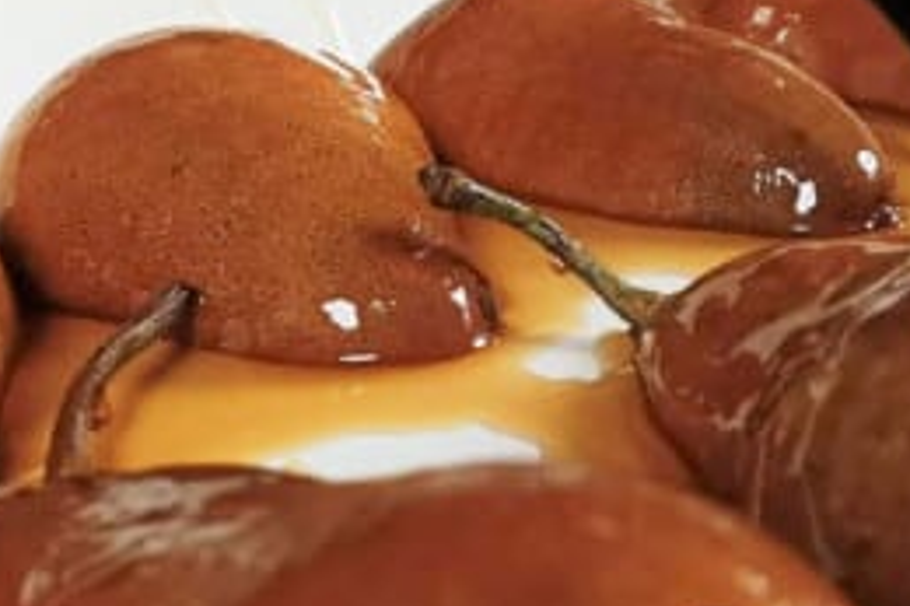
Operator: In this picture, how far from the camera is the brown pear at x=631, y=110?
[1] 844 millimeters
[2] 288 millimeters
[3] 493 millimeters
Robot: [3] 493 millimeters
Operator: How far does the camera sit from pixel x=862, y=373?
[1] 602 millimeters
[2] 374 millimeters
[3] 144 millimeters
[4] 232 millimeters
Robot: [2] 374 millimeters
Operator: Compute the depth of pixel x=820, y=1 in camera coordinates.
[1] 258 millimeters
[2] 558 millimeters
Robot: [2] 558 millimeters
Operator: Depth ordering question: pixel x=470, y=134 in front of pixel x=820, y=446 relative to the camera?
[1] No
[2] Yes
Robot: [1] No
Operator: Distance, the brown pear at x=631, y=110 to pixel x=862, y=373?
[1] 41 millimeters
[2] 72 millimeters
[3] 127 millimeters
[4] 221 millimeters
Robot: [3] 127 millimeters
